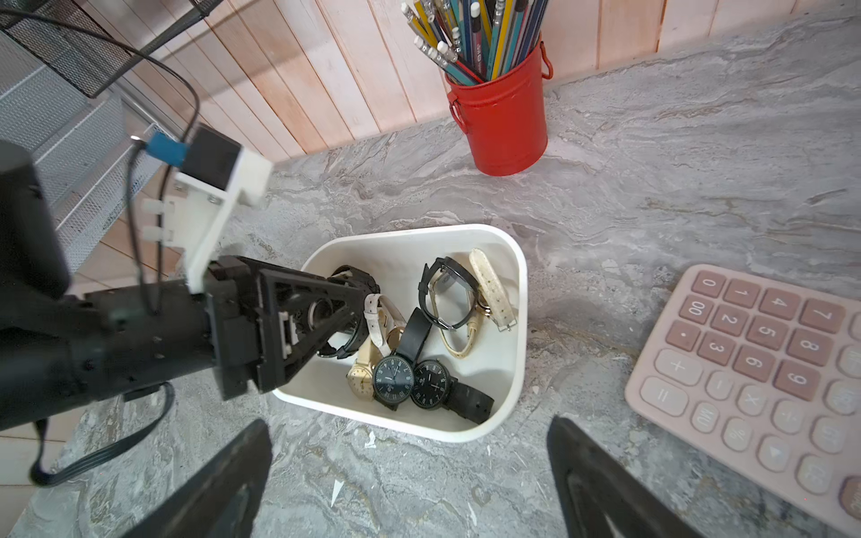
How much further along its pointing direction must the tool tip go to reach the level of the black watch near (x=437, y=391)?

13.2 cm

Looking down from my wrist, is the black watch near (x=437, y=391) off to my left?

no

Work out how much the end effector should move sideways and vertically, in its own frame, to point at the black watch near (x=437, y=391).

2.0 cm right / 12.6 cm down

